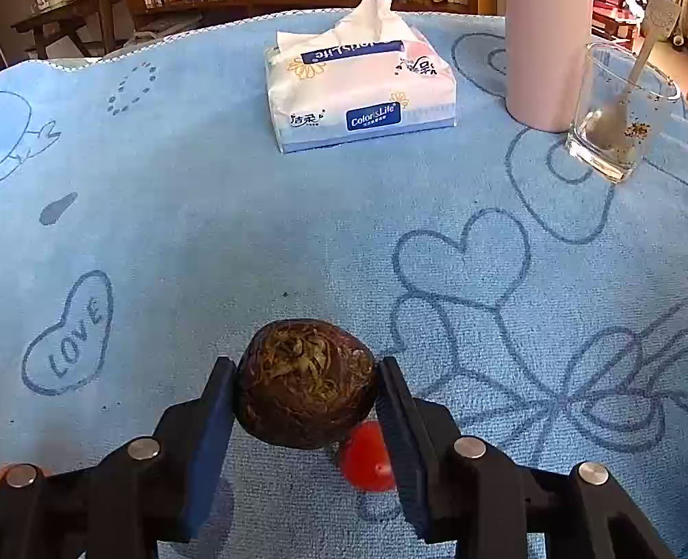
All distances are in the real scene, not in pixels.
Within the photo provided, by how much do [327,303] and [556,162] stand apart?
0.183 metres

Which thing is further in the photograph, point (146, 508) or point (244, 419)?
point (244, 419)

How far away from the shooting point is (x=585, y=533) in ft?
0.181

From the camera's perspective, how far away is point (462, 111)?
0.972 feet

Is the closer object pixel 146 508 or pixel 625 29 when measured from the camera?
pixel 146 508

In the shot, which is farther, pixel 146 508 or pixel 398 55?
pixel 398 55

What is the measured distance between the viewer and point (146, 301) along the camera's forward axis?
0.693ft

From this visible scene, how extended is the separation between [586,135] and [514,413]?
0.657ft

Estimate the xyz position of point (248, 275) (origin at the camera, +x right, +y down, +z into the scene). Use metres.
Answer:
(-0.050, -0.002, 0.217)

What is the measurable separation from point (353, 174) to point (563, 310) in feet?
0.483

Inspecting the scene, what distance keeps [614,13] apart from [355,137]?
2.800m

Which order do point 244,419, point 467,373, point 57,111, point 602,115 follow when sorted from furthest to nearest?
point 57,111 > point 602,115 > point 467,373 > point 244,419

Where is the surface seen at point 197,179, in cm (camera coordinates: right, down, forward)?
(-9.8, -6.7, 26.6)

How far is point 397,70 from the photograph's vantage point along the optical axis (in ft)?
0.826

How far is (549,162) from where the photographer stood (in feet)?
0.825

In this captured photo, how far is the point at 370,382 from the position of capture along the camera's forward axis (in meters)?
0.117

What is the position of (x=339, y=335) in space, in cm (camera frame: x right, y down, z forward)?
(-0.1, 1.6, 12.0)

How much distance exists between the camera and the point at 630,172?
0.789ft

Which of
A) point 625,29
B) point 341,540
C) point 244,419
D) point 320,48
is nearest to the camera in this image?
point 244,419

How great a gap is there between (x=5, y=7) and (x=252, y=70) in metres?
4.304

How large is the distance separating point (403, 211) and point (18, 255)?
27.0cm

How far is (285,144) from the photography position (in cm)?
27.0

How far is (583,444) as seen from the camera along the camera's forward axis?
5.93 inches
